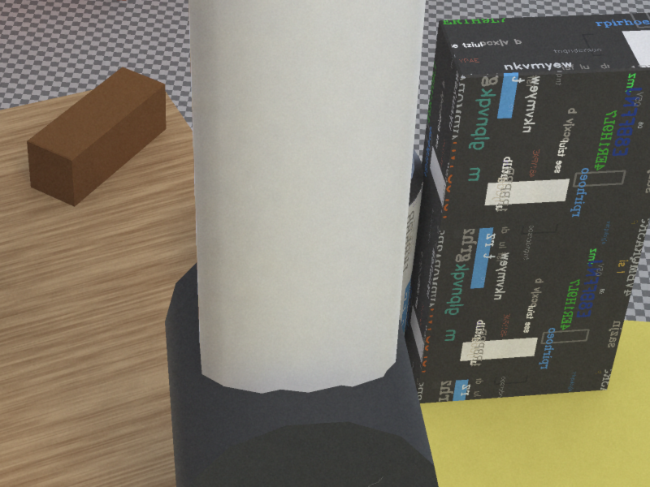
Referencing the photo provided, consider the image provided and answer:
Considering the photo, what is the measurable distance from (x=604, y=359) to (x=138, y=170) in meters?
0.26

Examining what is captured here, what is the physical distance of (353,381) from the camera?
1.296 ft

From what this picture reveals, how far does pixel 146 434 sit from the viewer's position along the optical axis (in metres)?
0.65

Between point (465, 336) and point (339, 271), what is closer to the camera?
point (339, 271)

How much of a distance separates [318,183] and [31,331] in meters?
0.37

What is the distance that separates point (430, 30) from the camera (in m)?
2.44

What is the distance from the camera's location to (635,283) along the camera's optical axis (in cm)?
201.4

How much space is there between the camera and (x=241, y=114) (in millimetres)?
340

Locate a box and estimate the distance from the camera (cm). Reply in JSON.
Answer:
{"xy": [530, 204], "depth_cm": 60.3}

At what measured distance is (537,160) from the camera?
589 millimetres

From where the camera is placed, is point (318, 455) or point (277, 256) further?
point (318, 455)

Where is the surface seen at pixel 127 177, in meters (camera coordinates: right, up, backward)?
(-0.099, 0.033, -0.776)

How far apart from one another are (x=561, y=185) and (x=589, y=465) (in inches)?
4.98

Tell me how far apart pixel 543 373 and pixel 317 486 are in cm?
28.5

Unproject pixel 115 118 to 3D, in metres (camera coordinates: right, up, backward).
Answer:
(-0.103, 0.062, -0.764)

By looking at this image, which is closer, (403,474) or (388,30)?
(388,30)

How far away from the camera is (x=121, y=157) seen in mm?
777

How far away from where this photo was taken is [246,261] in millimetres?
368
